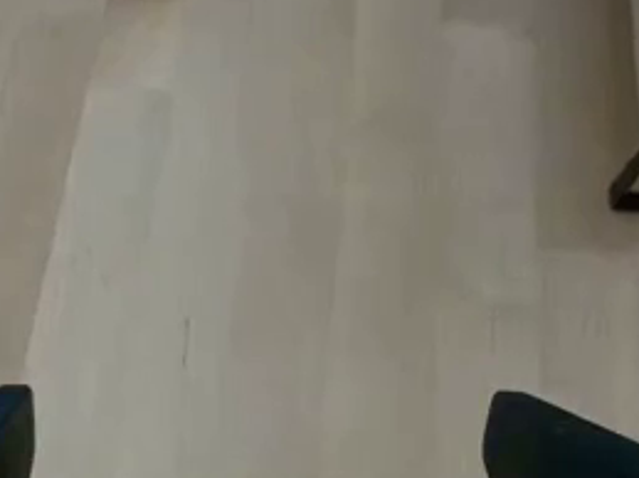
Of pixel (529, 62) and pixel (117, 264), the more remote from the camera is pixel (529, 62).
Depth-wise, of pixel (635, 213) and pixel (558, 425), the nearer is pixel (558, 425).
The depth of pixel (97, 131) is 428 millimeters.
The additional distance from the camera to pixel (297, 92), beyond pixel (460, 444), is 91 millimeters.
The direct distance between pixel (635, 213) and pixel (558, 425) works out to 354 millimeters.
